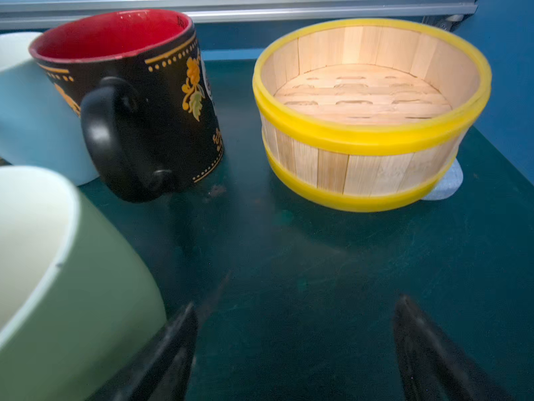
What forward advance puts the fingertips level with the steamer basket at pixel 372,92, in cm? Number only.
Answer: 16.4
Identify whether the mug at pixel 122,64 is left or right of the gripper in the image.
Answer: left
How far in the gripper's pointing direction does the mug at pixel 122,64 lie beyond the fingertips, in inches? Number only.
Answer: 3.5
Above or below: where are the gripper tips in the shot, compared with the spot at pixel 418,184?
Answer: below
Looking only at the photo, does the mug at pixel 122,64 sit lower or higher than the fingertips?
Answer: higher
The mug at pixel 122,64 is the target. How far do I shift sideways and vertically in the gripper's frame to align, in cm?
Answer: left 9.9; up 8.9
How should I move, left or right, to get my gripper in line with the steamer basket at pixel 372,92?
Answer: right
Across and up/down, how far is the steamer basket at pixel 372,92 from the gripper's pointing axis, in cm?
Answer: right 8.2; up 6.7
